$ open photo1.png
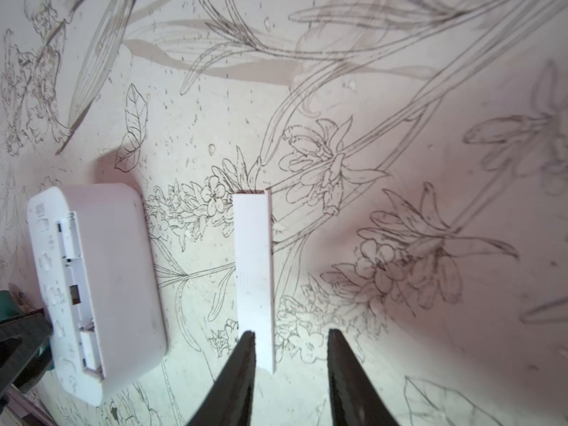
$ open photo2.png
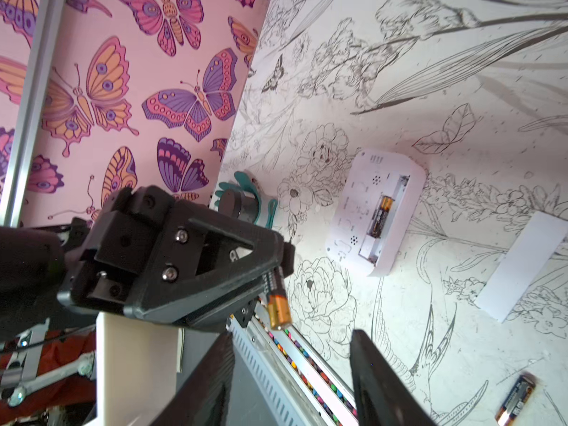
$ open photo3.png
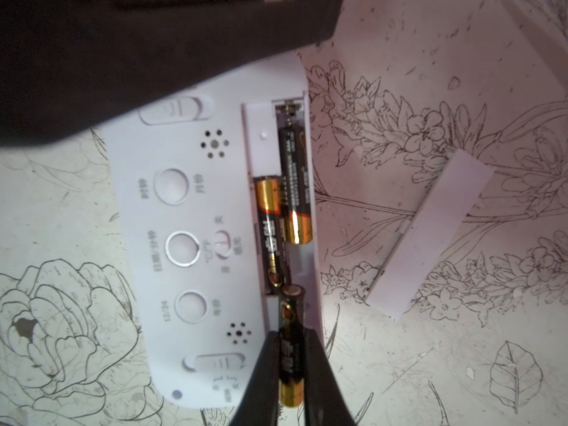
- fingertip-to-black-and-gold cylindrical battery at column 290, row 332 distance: 0.01 m
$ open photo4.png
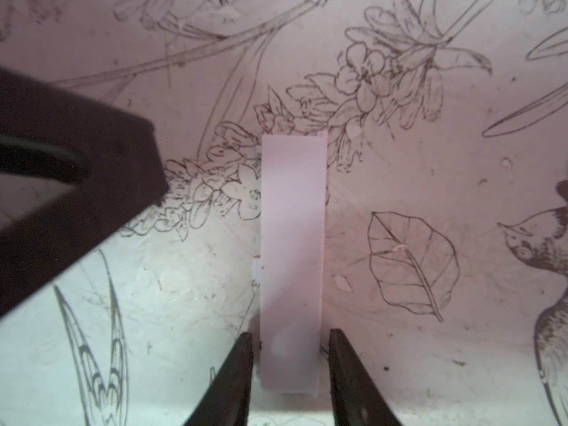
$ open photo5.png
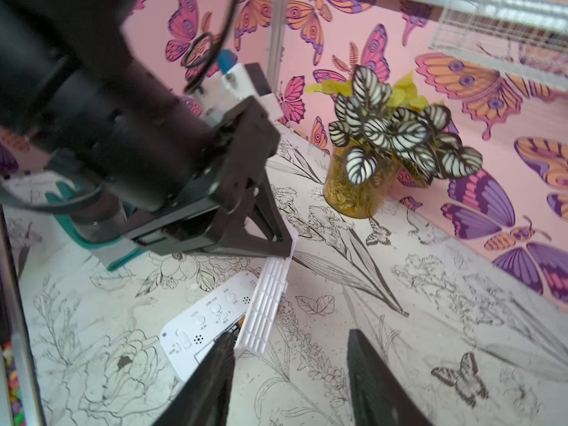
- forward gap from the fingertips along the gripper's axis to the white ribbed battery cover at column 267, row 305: 0.06 m
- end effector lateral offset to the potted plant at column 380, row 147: 0.12 m right
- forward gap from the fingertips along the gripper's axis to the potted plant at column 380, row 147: 0.27 m
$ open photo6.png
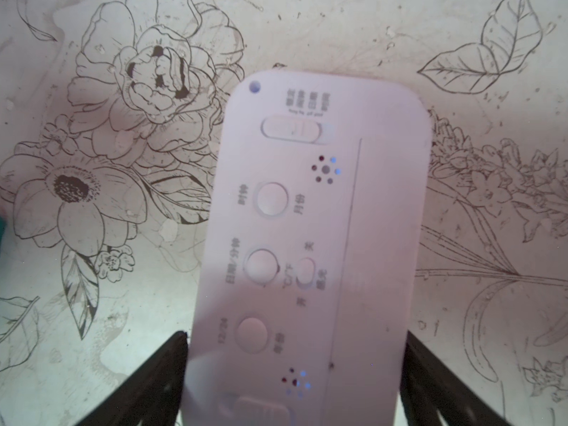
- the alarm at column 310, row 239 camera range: 0.08 m
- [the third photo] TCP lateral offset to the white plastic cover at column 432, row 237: 0.08 m right
